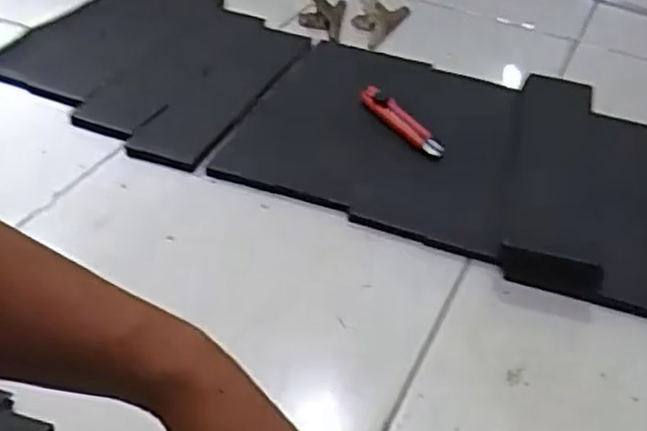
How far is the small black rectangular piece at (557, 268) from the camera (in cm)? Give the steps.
Edge pixels: (498, 260), (602, 284)
Actual size: about 9.8 cm
Size in pixels = sqrt((602 - 498)^2 + (284 - 260)^2) = 107 px
Focal length: about 720 px
Depth = focal length * actual size / size in pixels = 720 * 9.8 / 107 = 65.9 cm
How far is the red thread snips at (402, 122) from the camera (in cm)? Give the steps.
Edge pixels: (363, 90), (441, 158)
Actual size: about 12.3 cm
Size in pixels = sqrt((441 - 363)^2 + (158 - 90)^2) = 103 px
Depth = focal length * actual size / size in pixels = 720 * 12.3 / 103 = 86.0 cm
